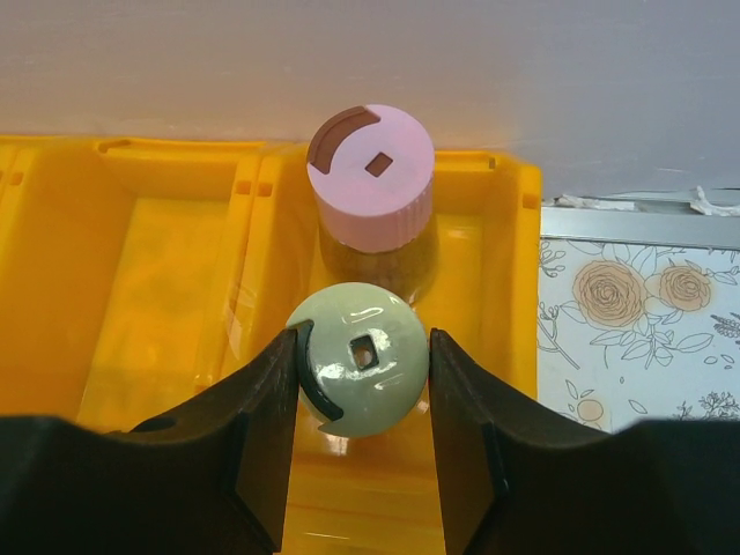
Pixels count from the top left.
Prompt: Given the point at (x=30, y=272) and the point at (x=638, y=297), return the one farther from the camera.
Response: point at (x=638, y=297)

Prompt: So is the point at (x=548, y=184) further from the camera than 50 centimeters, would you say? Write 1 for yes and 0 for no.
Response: 0

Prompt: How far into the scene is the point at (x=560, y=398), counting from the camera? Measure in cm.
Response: 23.6

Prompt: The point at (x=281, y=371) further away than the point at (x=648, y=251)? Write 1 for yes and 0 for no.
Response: 0

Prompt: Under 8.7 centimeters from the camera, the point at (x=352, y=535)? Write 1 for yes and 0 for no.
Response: 0

